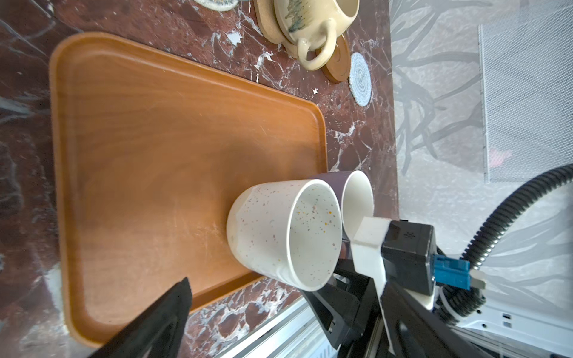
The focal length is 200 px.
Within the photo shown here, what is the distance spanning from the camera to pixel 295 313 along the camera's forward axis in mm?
300

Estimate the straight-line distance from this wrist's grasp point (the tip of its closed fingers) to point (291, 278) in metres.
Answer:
0.065

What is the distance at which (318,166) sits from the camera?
0.345 m

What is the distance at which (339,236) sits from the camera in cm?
20.9

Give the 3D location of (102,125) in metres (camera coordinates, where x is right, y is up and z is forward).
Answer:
(-0.142, 0.038, 0.155)

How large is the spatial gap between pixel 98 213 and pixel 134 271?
52 millimetres

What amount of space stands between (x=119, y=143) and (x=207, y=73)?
103 millimetres

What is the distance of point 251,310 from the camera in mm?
249

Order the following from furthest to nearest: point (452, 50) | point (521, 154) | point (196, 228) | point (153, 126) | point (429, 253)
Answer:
point (452, 50)
point (521, 154)
point (196, 228)
point (153, 126)
point (429, 253)

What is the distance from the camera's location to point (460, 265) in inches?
4.58

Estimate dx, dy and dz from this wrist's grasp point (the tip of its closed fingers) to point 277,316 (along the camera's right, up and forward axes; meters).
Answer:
(-0.010, -0.127, 0.183)

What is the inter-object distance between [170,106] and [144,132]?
3.3 cm

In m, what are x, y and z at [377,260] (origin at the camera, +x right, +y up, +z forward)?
(0.060, -0.050, 0.131)

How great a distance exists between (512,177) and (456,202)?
15.2cm

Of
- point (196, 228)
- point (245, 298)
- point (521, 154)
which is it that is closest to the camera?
point (196, 228)

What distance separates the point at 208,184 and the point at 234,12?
0.646 ft

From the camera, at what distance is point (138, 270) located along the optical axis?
0.553 feet

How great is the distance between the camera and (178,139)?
193 millimetres

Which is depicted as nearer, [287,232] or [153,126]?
[287,232]

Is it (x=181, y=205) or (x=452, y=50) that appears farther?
(x=452, y=50)

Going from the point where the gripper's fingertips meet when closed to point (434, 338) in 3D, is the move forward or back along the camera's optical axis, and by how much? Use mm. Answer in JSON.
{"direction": "back", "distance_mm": 32}

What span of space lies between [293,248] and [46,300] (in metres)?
0.196

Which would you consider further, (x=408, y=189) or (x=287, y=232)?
(x=408, y=189)

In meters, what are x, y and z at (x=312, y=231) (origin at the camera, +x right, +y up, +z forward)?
(0.030, -0.056, 0.229)

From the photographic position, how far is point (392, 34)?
2.260 ft

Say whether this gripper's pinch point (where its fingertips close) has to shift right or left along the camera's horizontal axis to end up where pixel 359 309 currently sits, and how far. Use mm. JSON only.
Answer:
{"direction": "right", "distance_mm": 63}

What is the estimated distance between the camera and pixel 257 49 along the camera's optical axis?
26.6cm
